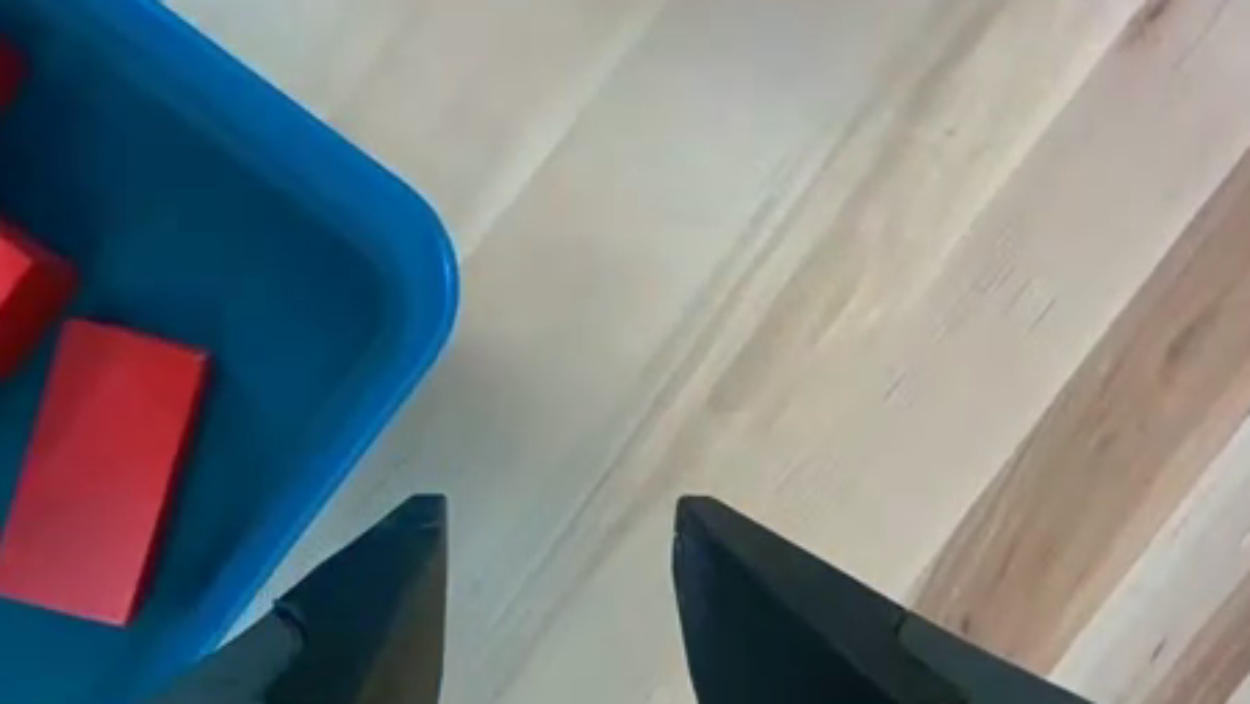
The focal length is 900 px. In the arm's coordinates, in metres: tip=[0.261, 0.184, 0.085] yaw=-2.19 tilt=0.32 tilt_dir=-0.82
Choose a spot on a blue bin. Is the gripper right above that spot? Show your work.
Blue bin: at (295, 267)
Where the gripper would land: (512, 454)
Gap right in the image ≈ -0.049 m
Gap up in the image ≈ 0.043 m
Image right, in the arm's axes = (cos(yaw), sin(yaw)) = (cos(-2.19), sin(-2.19)) = (-0.580, -0.814)
Image up, in the arm's axes = (-sin(yaw), cos(yaw)) = (0.814, -0.580)
Move = gap right · image right + gap up · image up = -0.049 · (-0.580, -0.814) + 0.043 · (0.814, -0.580) = (0.063, 0.015) m
Target = tip + move = (0.261, 0.184) + (0.063, 0.015) = (0.324, 0.199) m
Distance to move = √(0.063² + 0.015²) = 0.065 m
Lined up (within 0.02 m)? 0.065 ≥ 0.02, so no
